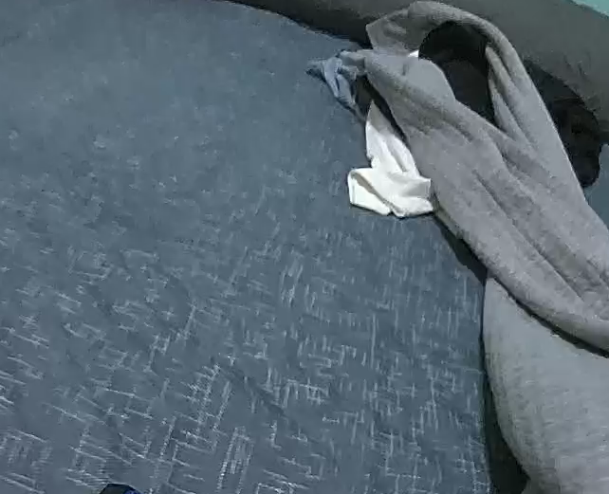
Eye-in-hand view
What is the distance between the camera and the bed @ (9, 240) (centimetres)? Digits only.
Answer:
31.7
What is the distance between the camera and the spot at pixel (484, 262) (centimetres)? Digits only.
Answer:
43.0
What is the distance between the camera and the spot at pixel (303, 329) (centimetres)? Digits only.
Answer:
32.8
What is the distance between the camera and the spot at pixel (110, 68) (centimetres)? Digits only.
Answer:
56.0
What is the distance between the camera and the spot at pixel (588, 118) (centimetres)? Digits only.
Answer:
78.2
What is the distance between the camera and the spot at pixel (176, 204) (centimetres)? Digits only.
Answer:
39.5
